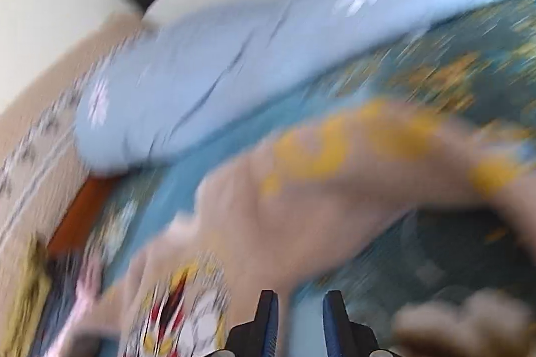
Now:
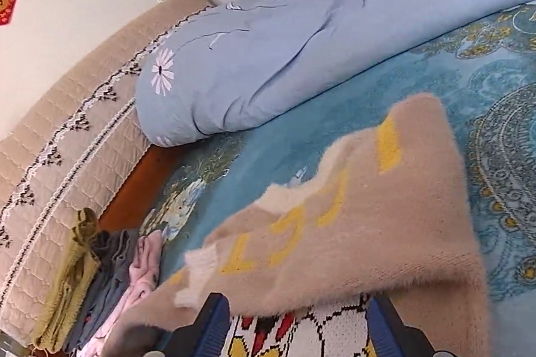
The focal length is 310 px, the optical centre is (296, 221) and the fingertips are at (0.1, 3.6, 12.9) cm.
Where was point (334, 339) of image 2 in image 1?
[203, 326]
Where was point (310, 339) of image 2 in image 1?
[191, 327]
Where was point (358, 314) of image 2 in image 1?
[217, 309]
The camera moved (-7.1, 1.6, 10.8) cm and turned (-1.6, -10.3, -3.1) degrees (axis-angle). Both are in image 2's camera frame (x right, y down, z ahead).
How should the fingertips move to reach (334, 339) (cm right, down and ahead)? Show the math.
In image 1: (203, 326)
Lens distortion: too large to triangulate
Depth ≈ 19.4 cm
Right of the camera ≈ 2.6 cm
Down from the camera ≈ 7.8 cm
Offset = (right, down, depth) − fingertips = (2.6, 7.8, 19.4) − (0.1, 3.6, 12.9) = (2.5, 4.2, 6.5) cm
Would closing now pinch that exact spot? no
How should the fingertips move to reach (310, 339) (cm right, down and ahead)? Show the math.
In image 1: (191, 327)
Lens distortion: too large to triangulate
Depth ≈ 20.9 cm
Right of the camera ≈ 1.0 cm
Down from the camera ≈ 8.4 cm
Offset = (right, down, depth) − fingertips = (1.0, 8.4, 20.9) − (0.1, 3.6, 12.9) = (0.9, 4.8, 8.0) cm
Would closing now pinch that exact spot? no
